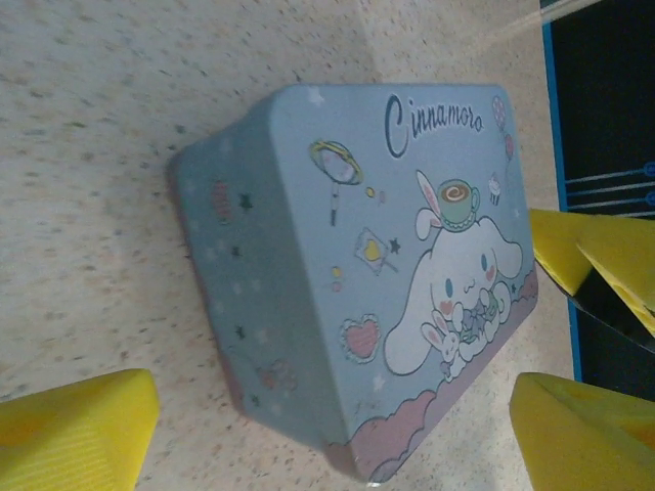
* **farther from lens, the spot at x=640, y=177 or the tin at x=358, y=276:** The spot at x=640, y=177.
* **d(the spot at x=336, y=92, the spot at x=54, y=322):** 5 in.
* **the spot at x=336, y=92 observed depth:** 5 in.
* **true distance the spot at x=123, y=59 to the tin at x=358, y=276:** 5 in.
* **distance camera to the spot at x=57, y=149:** 5 in.
